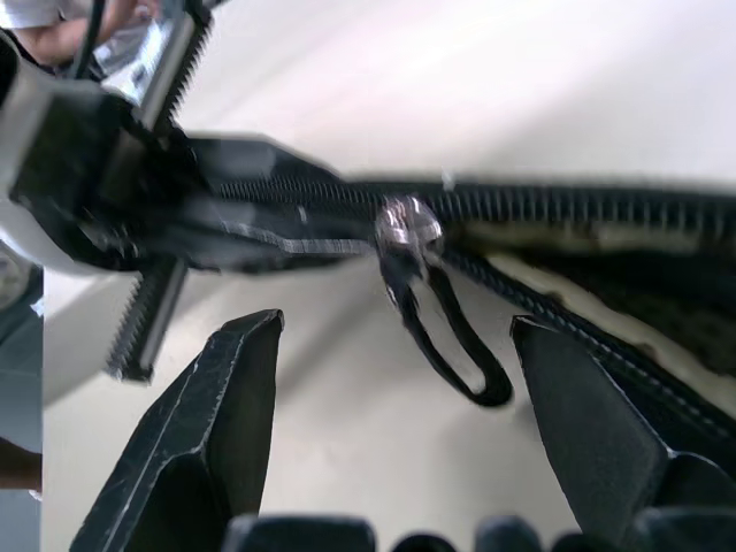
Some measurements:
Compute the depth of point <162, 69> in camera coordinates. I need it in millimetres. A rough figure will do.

Around 121 millimetres.

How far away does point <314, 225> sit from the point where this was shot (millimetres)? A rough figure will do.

Around 112 millimetres.

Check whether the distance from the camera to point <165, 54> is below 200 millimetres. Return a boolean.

True

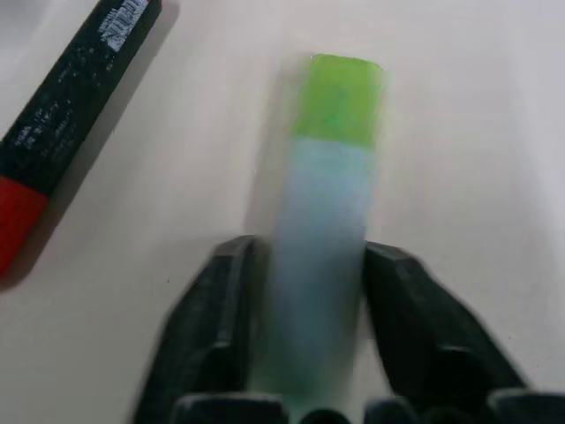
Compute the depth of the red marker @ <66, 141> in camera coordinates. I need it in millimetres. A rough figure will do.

Around 99 millimetres.

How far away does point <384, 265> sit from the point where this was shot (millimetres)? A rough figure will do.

Around 81 millimetres.

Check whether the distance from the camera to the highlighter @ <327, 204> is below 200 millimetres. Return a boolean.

True

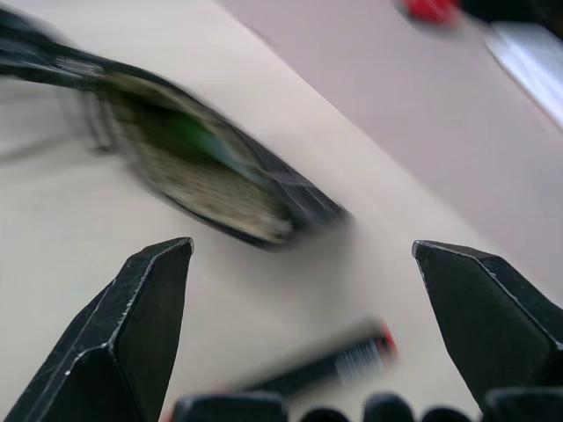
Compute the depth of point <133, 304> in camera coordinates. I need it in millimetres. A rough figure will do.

Around 64 millimetres.

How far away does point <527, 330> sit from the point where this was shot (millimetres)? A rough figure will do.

Around 61 millimetres.

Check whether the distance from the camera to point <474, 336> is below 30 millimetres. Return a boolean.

False

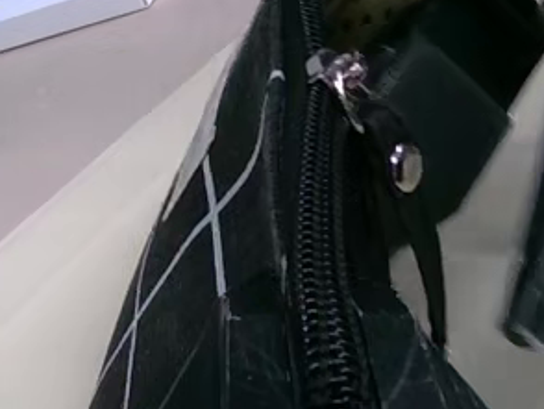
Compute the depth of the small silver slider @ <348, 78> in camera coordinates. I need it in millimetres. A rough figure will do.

Around 106 millimetres.

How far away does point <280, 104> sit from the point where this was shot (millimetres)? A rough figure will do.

Around 108 millimetres.

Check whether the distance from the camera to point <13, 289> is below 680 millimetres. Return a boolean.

True

